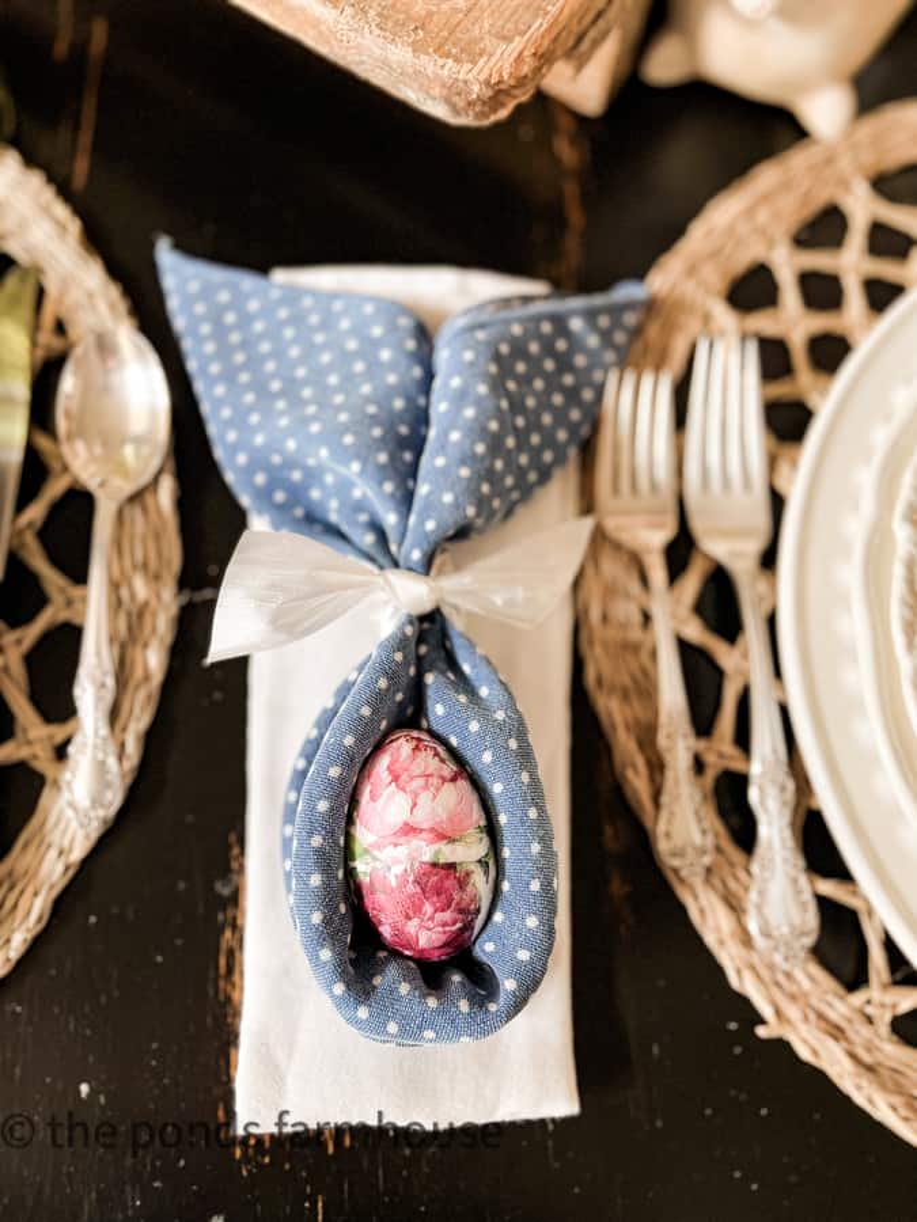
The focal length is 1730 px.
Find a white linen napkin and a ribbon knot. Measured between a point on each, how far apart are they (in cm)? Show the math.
White linen napkin: pixel (276, 959), depth ≈ 50.0 cm
Ribbon knot: pixel (349, 585), depth ≈ 49.5 cm
Gap across the image ≈ 11.0 cm
Depth gap = 50.0 - 49.5 = 0.5 cm
Distance = √(gap across the image² + depth gap²) = √(11.0² + 0.5²) = 11.0 cm
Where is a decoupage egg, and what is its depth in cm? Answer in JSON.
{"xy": [419, 846], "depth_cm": 45.8}
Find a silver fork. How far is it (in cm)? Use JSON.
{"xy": [738, 549], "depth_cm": 55.0}
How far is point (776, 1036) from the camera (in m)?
0.509
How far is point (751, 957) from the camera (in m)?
0.511
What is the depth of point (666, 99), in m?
0.617
